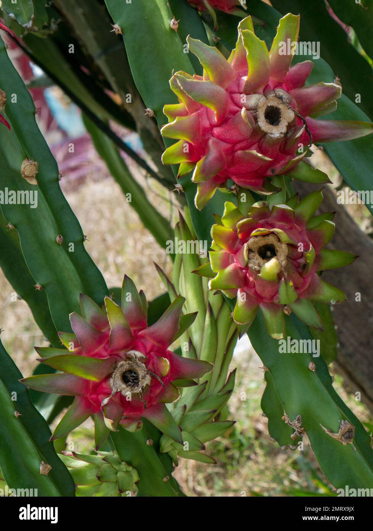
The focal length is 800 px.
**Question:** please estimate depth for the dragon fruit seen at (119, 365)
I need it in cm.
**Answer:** Approximately 55.0 cm

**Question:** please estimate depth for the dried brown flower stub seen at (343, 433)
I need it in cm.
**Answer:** Approximately 56.3 cm

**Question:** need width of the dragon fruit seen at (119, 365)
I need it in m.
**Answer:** Approximately 0.124 m

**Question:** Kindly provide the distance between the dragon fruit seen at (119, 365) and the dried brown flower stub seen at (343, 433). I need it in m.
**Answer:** Approximately 0.164 m

